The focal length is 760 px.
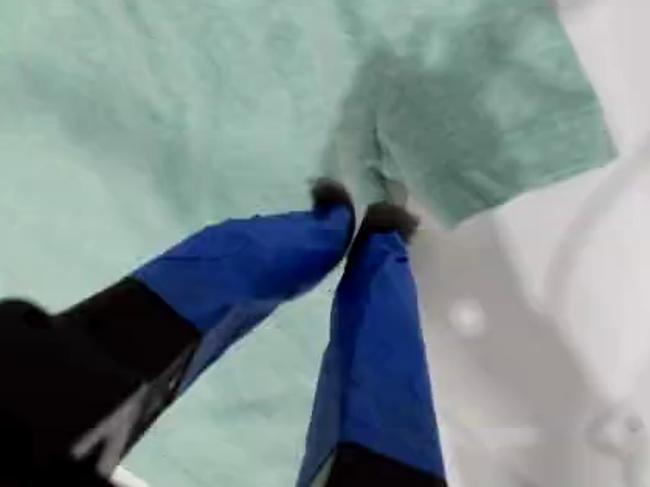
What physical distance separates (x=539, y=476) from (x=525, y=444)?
0.015 m

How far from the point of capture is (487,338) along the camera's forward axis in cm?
29.0

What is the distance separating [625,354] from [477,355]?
55 millimetres

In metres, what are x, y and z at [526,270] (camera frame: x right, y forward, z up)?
(0.074, 0.275, -0.010)

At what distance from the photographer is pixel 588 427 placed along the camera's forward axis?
0.285m

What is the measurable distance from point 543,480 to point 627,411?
4.7 centimetres

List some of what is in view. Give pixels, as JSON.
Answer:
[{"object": "tshirt", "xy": [216, 93]}, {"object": "sleeve", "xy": [503, 140]}]

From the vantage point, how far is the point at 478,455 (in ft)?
1.011

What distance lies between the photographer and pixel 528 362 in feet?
0.943

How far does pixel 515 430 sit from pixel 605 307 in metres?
0.064

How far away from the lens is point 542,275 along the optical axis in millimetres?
274

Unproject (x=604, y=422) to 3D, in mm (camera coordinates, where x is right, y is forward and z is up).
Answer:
(105, 281, -67)

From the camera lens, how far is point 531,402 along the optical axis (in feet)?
0.958

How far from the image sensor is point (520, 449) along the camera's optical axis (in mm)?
299

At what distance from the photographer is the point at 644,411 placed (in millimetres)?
273
